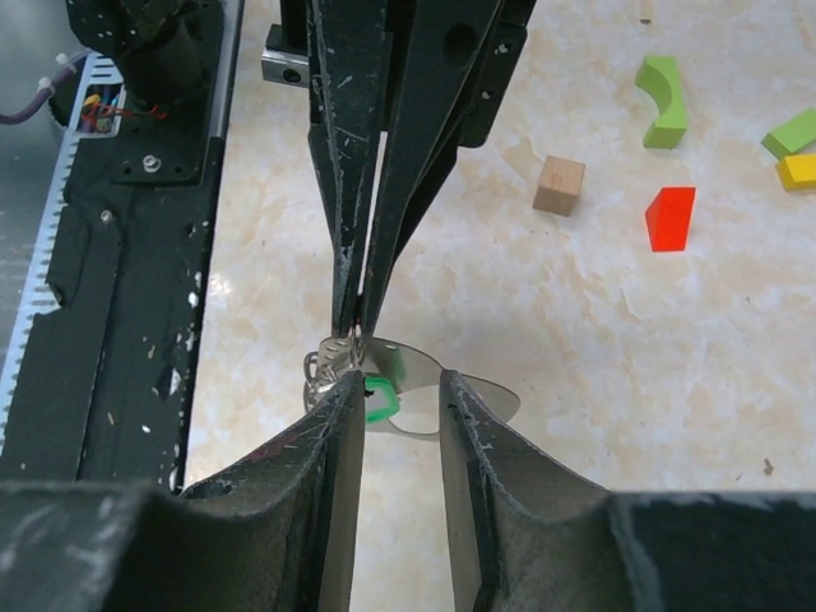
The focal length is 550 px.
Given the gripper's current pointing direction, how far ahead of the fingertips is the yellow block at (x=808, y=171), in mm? 279
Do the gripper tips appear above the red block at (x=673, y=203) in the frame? No.
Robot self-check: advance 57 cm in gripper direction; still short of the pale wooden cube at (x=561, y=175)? No.
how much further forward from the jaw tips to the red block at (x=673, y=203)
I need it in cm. 23.7
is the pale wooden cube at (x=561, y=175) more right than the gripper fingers Yes.
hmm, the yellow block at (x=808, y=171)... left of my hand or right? right
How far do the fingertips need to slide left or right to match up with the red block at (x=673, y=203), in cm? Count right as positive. 19.2
